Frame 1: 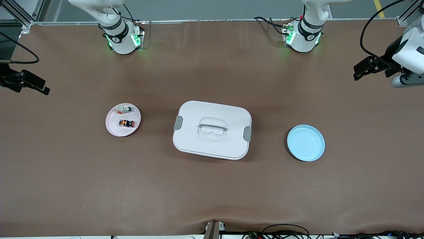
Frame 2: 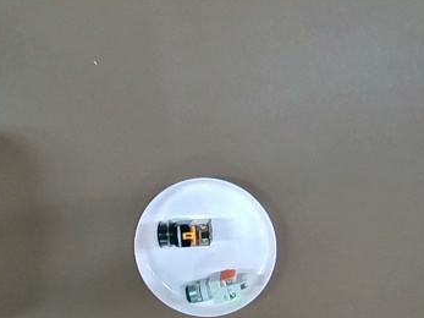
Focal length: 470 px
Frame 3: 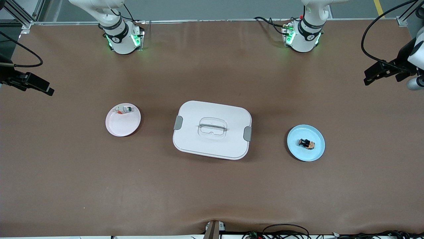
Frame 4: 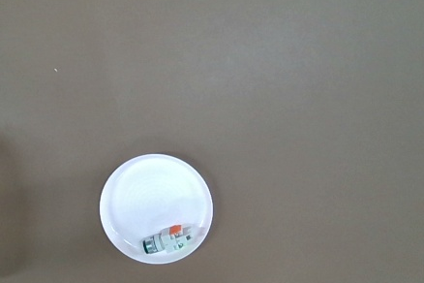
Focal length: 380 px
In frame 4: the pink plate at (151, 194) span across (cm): 18.4
